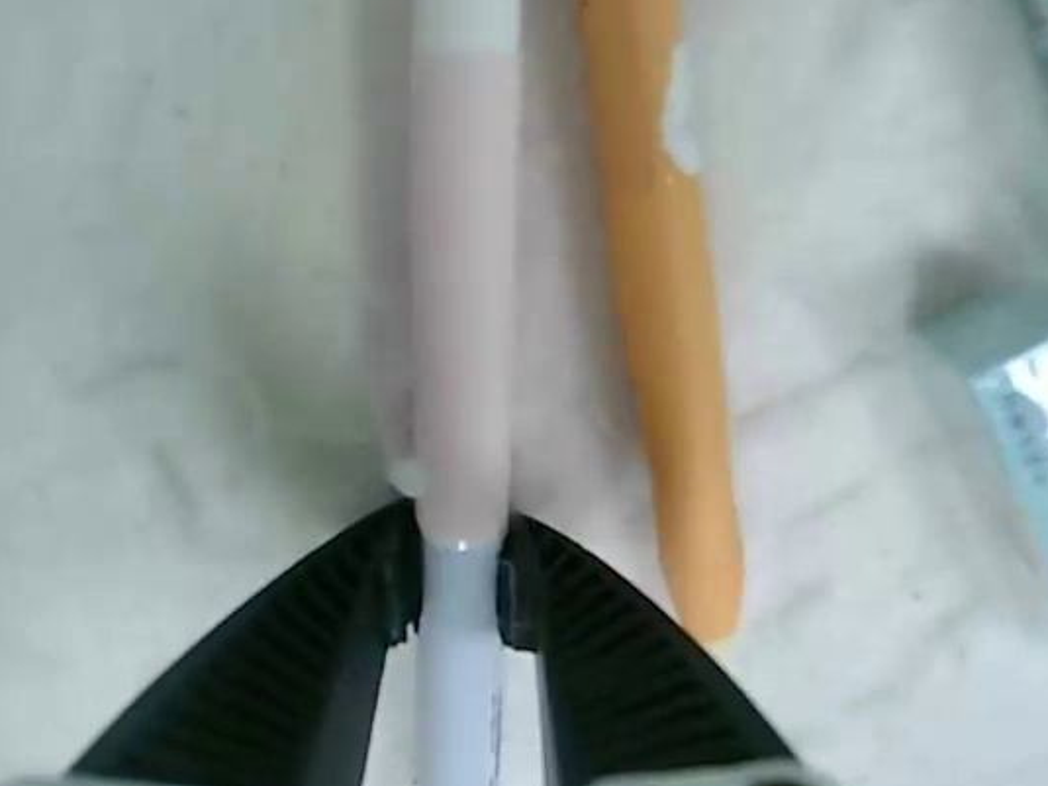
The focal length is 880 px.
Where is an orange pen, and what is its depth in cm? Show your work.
Pixel: (661, 369)
Endpoints: (613, 293), (713, 285)
Span in pixels = sqrt((713 - 613)^2 + (293 - 285)^2) = 100 px
True span ≈ 1.4 cm
Depth = focal length * true span / span in pixels = 880 * 1.4 / 100 = 12.3 cm
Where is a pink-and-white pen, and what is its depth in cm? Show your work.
Pixel: (461, 291)
Endpoints: (414, 405), (508, 408)
Span in pixels = sqrt((508 - 414)^2 + (408 - 405)^2) = 94 px
True span ≈ 1.4 cm
Depth = focal length * true span / span in pixels = 880 * 1.4 / 94 = 13.1 cm
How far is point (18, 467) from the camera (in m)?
0.14
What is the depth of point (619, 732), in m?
0.09
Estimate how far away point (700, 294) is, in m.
0.12
